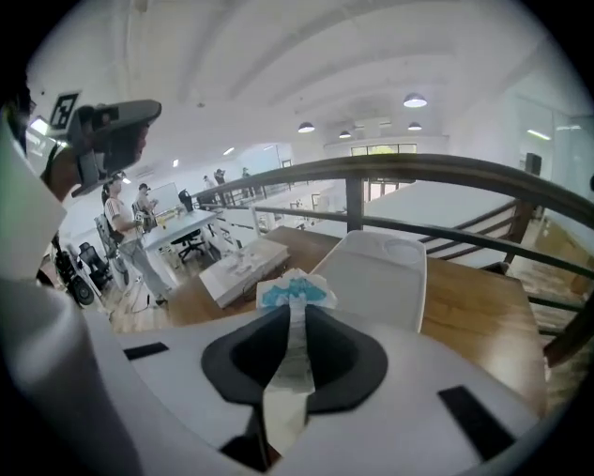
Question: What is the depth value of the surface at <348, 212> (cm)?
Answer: 54.5 cm

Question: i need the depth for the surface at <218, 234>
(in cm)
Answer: 152.9 cm

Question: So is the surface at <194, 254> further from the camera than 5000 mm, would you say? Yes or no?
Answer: no

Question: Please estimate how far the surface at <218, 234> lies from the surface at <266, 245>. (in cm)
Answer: 127.0 cm

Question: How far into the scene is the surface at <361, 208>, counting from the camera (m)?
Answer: 0.512 m

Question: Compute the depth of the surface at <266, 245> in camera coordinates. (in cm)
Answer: 54.5 cm

